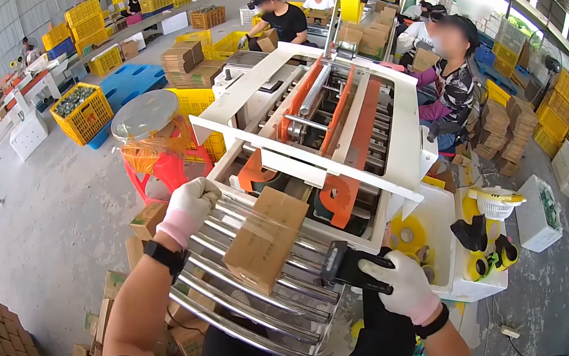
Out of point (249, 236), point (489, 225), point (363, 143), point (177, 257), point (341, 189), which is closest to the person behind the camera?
point (177, 257)

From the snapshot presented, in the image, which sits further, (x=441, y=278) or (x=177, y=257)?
(x=441, y=278)

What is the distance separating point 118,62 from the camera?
266.2 centimetres

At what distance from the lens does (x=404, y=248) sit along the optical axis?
98.6 cm

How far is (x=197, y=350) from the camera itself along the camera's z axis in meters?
0.640

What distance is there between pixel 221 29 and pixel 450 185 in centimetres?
407.1

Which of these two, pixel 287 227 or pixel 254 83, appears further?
pixel 254 83

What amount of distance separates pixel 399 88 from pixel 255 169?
0.521 metres

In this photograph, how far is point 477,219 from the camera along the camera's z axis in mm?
737

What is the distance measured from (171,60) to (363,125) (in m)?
1.518

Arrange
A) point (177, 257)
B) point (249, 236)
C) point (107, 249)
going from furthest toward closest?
1. point (107, 249)
2. point (249, 236)
3. point (177, 257)

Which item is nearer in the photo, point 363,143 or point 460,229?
point 363,143

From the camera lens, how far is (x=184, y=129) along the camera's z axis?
1.255 metres

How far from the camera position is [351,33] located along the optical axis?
60.53 inches

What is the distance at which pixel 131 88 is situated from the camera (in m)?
1.877

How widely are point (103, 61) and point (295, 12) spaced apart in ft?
9.745

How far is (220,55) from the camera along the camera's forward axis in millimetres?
1899

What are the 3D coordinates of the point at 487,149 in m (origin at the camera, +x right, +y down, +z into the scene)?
(1.874, -0.235, 1.504)

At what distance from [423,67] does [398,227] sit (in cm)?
132.3

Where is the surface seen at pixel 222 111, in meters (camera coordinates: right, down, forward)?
(-0.152, -0.161, 0.537)

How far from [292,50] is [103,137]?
1727 millimetres

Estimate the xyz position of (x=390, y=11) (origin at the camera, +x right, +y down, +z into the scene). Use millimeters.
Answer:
(1762, -2664, 2750)

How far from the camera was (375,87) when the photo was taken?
85.9 centimetres
